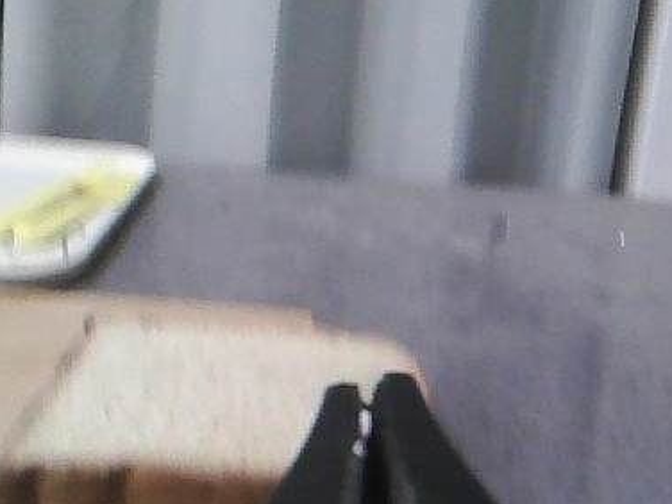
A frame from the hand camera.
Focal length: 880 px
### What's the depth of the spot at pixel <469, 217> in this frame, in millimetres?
Around 665 millimetres.

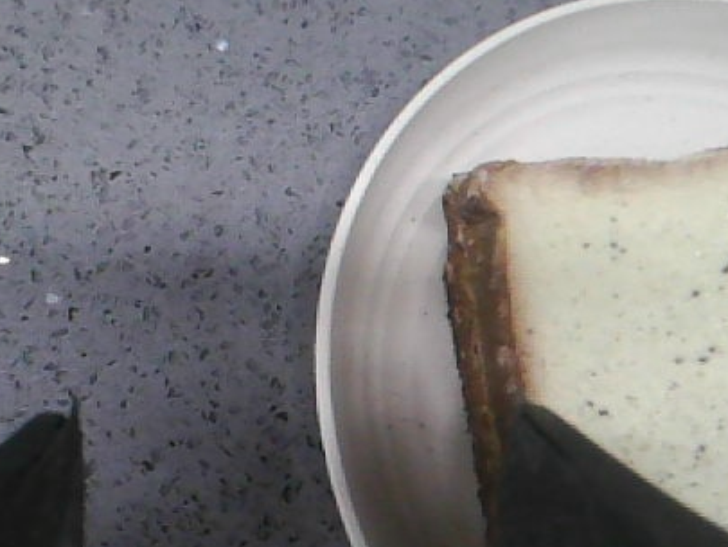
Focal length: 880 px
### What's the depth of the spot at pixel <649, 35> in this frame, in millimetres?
Around 236 millimetres.

